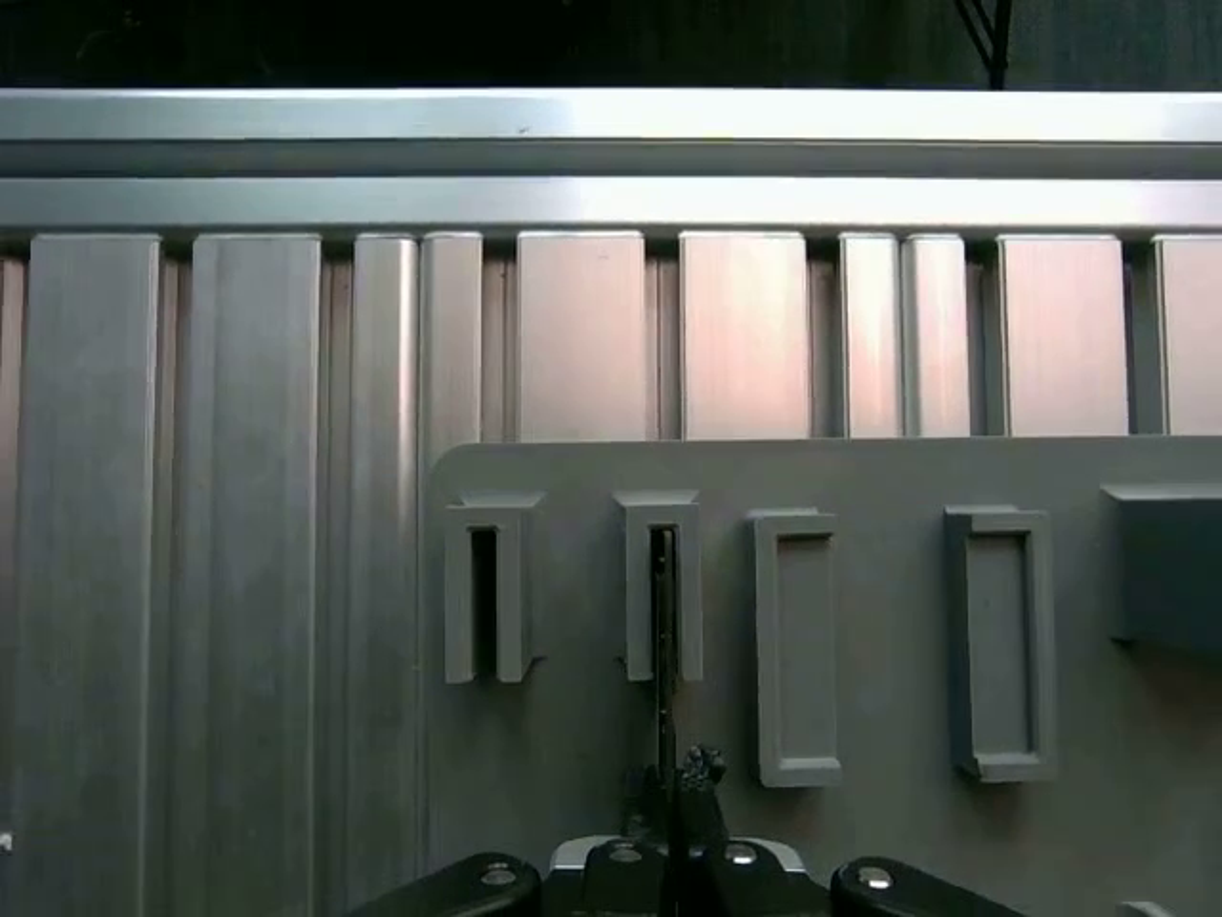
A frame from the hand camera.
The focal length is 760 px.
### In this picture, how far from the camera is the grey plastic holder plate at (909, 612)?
17.5 cm

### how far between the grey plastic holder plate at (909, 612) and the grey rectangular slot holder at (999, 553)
2.4 cm

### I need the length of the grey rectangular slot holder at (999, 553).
5.9 cm

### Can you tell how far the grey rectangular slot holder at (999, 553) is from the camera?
16.7 cm

